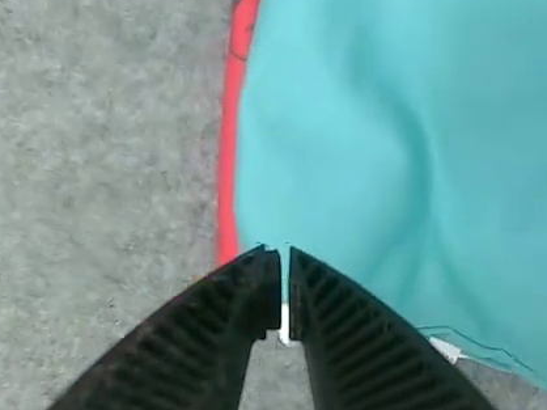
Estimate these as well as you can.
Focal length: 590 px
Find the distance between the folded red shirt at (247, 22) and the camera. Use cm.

22.6

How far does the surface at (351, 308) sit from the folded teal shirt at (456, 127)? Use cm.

11.6

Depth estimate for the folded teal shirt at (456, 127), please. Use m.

0.207

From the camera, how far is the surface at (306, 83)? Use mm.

199

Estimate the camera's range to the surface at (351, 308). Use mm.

113

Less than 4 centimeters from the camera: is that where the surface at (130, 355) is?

no

